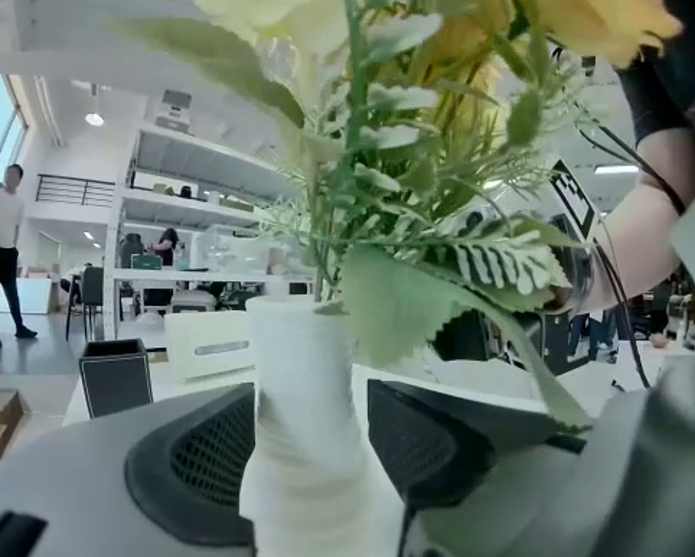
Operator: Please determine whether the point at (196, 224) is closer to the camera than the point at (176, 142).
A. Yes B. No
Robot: B
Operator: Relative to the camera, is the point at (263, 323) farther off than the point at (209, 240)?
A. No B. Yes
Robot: A
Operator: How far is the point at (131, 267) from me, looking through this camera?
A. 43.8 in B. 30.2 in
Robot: B
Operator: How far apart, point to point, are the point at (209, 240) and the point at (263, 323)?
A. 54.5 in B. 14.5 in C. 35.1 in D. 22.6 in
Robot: A
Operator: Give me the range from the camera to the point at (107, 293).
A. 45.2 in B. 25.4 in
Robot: B
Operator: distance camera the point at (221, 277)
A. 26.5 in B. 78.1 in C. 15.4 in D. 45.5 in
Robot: D
